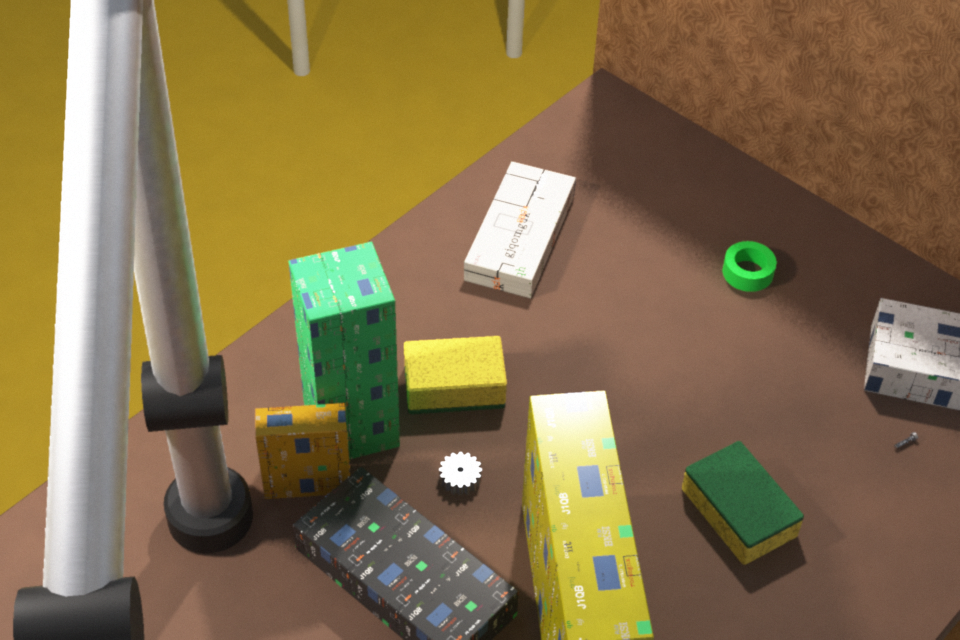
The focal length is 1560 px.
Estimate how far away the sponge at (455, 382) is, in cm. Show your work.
Real span ≈ 6.6 cm
Edges: (453, 339), (457, 410)
Span in the image = √((457 - 453)² + (410 - 339)²) = 71 px
Depth = focal length · real span / span in the image = 1560 · 6.6 / 71 = 145.0 cm
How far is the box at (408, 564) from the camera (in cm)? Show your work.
Real span ≈ 8.8 cm
Edges: (371, 612), (437, 528)
Span in the image = √((437 - 371)² + (612 - 528)²) = 107 px
Depth = focal length · real span / span in the image = 1560 · 8.8 / 107 = 128.3 cm
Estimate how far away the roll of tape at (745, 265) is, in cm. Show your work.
Real span ≈ 4.9 cm
Edges: (724, 261), (774, 271)
Span in the image = √((774 - 724)² + (271 - 261)²) = 51 px
Depth = focal length · real span / span in the image = 1560 · 4.9 / 51 = 149.9 cm
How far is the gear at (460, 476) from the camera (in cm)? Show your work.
Real span ≈ 4.0 cm
Edges: (460, 452), (460, 495)
Span in the image = 495 - 452 = 43 px
Depth = focal length · real span / span in the image = 1560 · 4.0 / 43 = 145.1 cm
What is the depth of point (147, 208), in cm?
107.2
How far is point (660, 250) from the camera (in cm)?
157.1
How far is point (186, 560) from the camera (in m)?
1.327
